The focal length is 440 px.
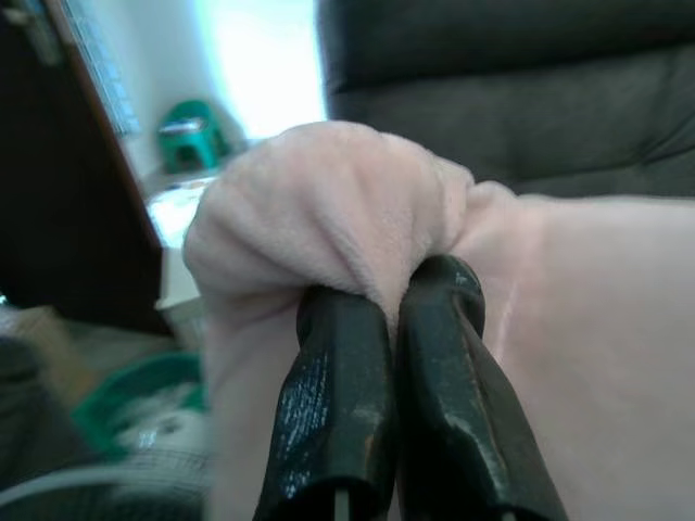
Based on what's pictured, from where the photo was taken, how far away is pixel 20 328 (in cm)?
83.4

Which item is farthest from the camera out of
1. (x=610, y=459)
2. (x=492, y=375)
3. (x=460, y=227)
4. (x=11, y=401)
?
(x=11, y=401)

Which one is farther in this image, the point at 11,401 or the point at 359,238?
the point at 11,401

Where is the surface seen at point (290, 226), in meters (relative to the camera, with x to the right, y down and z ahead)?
(-0.011, -0.006, 0.083)

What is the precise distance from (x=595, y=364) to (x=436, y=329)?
0.053 meters

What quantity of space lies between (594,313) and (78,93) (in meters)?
1.185

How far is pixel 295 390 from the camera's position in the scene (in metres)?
0.062

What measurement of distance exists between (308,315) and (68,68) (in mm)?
1163

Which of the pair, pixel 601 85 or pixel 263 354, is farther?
pixel 601 85

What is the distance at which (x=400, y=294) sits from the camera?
7.7 centimetres

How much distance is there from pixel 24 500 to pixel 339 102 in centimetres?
69.9

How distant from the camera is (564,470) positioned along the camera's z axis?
0.291 ft

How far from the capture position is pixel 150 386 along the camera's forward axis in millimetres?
930

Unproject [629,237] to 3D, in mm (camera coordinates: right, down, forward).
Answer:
(70, -5, 110)

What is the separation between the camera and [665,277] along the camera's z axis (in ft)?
0.338

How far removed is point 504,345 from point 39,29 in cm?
120.2

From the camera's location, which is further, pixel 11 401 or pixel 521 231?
pixel 11 401

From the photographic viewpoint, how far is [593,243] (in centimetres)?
11.2

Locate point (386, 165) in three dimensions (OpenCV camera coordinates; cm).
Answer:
(0.7, -1.9, 8.9)

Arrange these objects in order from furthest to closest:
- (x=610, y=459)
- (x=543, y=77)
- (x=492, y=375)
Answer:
1. (x=543, y=77)
2. (x=610, y=459)
3. (x=492, y=375)

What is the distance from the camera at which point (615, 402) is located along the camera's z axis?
93 millimetres

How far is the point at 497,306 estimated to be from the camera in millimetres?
110
